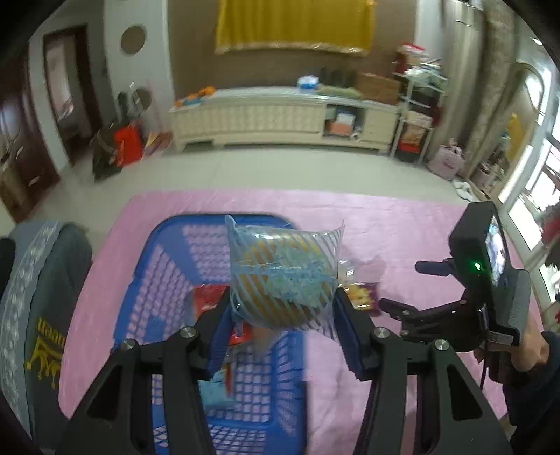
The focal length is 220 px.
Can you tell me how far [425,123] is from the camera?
1204 mm

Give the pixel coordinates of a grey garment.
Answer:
(38,298)

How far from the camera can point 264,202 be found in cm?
44.7

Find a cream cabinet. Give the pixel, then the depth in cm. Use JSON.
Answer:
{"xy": [280, 119], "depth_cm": 134.2}

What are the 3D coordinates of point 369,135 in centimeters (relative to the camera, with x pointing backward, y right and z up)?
(-143.0, 66.6, 75.9)

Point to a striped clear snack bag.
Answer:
(283, 273)

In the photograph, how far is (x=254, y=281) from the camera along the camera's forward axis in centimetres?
10.2

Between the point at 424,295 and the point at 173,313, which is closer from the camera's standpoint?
the point at 173,313

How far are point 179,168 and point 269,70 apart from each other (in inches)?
40.36

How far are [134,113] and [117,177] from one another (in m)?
0.60

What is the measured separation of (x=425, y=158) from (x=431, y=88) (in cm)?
63.0

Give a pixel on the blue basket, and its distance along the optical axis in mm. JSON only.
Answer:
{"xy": [167, 245], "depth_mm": 220}

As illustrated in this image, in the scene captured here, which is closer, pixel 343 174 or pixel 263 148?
pixel 343 174

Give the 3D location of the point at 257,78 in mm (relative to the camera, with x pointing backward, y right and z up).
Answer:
(-1362, -204, 1237)

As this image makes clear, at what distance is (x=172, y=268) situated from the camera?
22.5 centimetres

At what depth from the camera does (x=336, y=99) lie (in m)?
1.21

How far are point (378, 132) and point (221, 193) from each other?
4.762 feet

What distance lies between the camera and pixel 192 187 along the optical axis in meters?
1.19

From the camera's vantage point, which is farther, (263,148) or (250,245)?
(263,148)

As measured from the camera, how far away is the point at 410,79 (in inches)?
39.73

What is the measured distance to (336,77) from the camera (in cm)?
132.1
